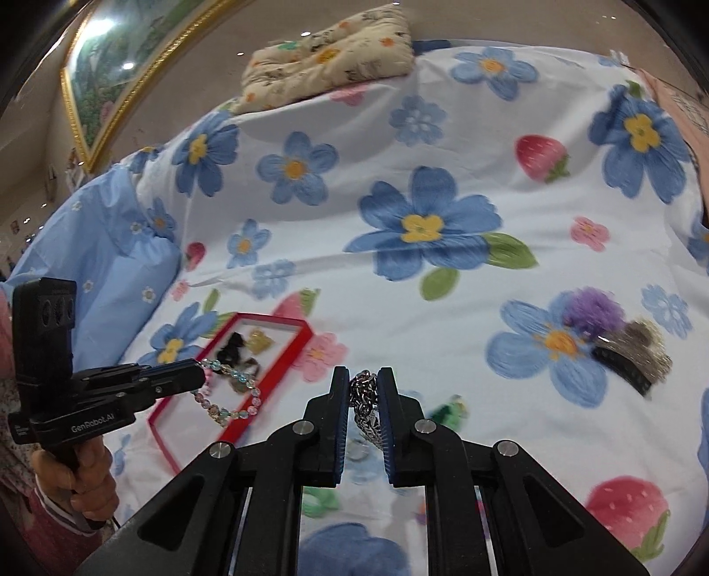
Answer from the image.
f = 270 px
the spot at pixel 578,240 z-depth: 33 centimeters
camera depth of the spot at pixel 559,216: 36 centimeters
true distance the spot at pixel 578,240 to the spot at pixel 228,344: 62 centimeters
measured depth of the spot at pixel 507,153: 40 centimeters
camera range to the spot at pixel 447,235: 44 centimeters
